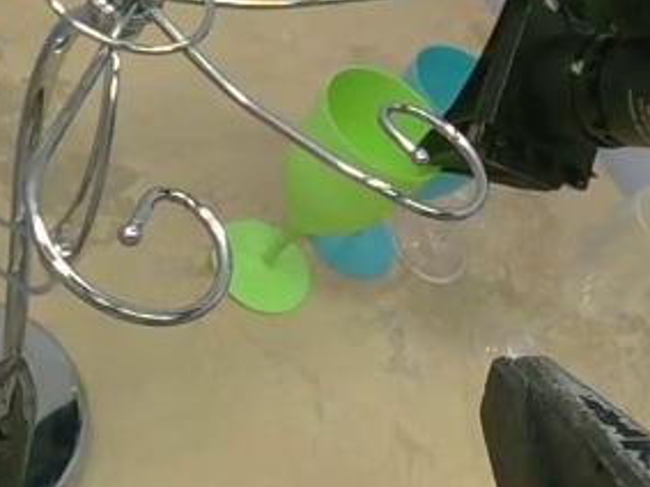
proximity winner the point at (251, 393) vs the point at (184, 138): the point at (251, 393)
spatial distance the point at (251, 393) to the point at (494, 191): 33 cm
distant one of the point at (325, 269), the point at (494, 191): the point at (494, 191)
